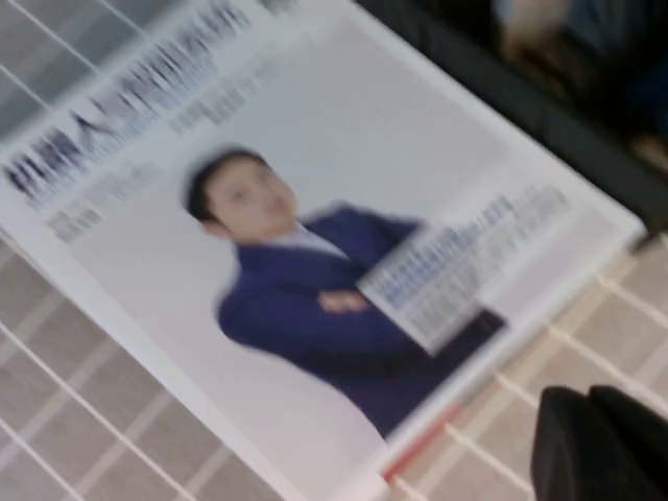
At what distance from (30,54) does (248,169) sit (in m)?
0.161

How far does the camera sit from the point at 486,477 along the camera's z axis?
34.2 centimetres

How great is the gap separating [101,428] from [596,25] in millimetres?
346

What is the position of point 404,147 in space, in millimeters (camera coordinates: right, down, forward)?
(39, -63, 341)

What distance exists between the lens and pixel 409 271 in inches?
12.82

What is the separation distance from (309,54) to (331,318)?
0.152 m

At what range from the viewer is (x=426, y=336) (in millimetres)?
317

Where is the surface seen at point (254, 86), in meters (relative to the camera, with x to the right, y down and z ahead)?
(-0.044, -0.101, 0.361)

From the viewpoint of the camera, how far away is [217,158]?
0.353 metres

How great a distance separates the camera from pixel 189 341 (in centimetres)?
32.8

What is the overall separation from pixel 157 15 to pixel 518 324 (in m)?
0.274

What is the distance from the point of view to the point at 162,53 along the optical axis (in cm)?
37.4

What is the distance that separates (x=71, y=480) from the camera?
0.348 metres

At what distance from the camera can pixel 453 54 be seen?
0.322m

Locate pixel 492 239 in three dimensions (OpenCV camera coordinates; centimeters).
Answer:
(8.2, -1.3, 32.4)

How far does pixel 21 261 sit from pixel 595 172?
0.320 m

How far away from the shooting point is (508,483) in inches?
13.42

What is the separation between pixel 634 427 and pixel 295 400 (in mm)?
231
